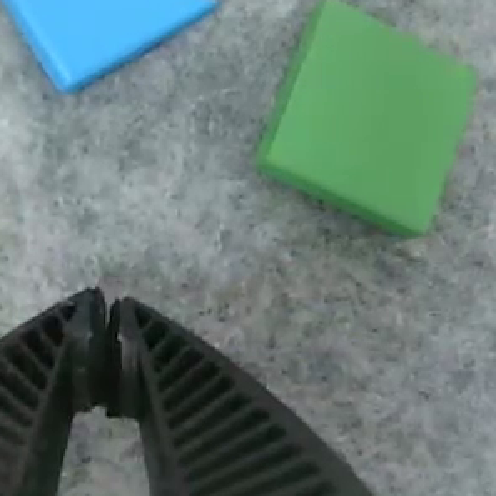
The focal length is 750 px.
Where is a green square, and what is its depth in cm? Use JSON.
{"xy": [369, 114], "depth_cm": 14.3}
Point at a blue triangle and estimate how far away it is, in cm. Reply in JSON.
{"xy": [82, 12], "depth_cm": 13.5}
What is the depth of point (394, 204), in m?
0.142
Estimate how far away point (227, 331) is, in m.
0.142
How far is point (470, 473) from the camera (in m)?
0.149
